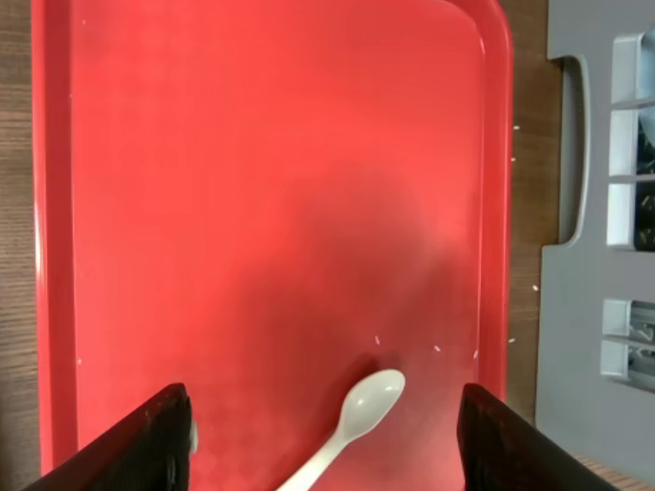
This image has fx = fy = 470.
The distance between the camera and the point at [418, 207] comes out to 0.324 m.
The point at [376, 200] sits 0.309 m from the camera.
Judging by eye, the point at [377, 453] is 0.317 m from the camera.
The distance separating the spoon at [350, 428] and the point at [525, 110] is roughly 0.274 m.
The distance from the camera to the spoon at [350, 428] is 0.296 m.
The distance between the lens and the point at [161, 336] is 0.255 m.
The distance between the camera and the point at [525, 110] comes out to 0.365 m.
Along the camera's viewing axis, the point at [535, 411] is 0.387 m out.
